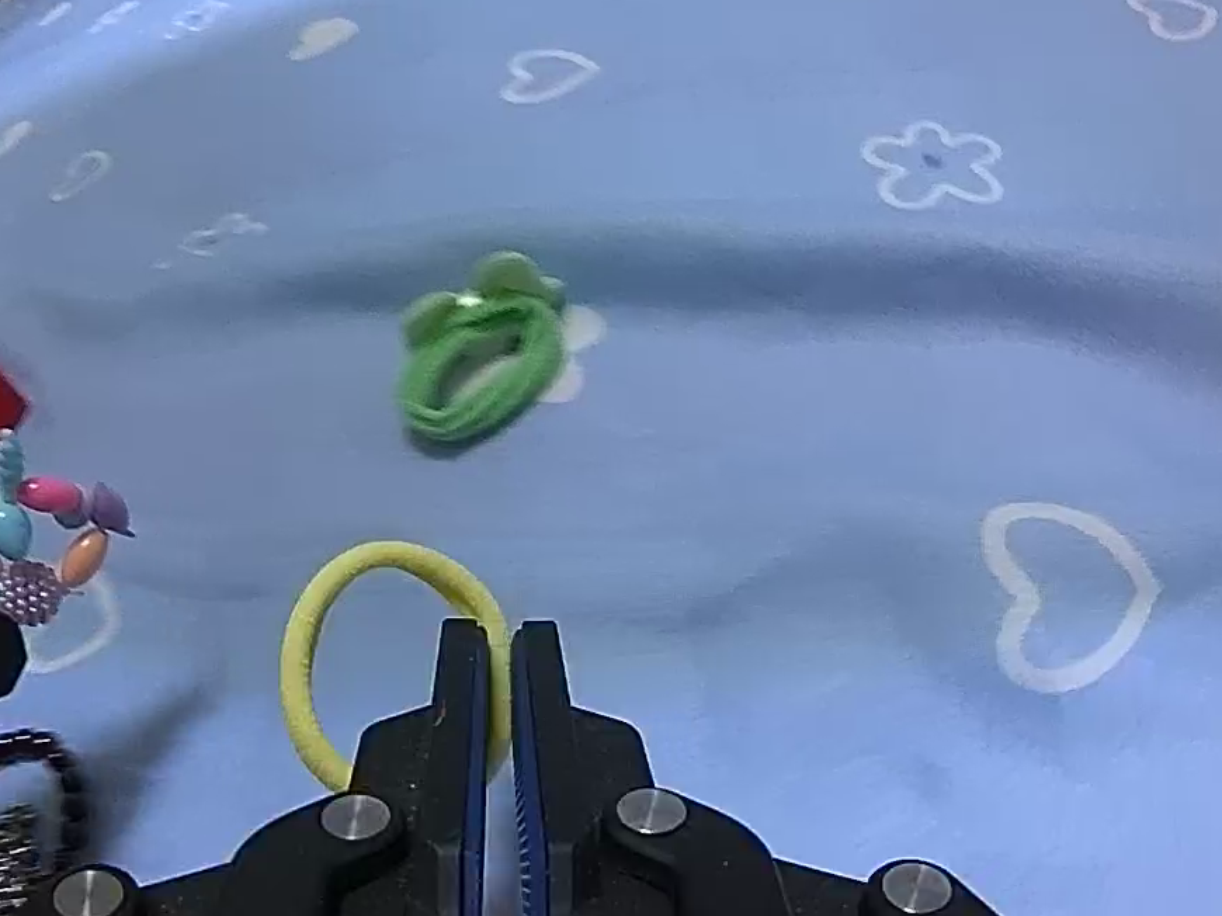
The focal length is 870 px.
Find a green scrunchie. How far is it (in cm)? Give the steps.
Position in the image: (504, 323)
Edge pixels: (399, 403), (563, 300)
Size in the image = sqrt((563 - 399)^2 + (403 - 300)^2) = 194 px
Physical size: about 5.0 cm
Distance from the camera = focal length * physical size / size in the image = 870 * 5.0 / 194 = 22.4 cm
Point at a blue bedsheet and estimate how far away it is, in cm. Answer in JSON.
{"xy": [1066, 462], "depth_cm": 14.8}
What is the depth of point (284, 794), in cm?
16.8
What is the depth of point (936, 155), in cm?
21.8
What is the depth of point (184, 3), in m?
0.514
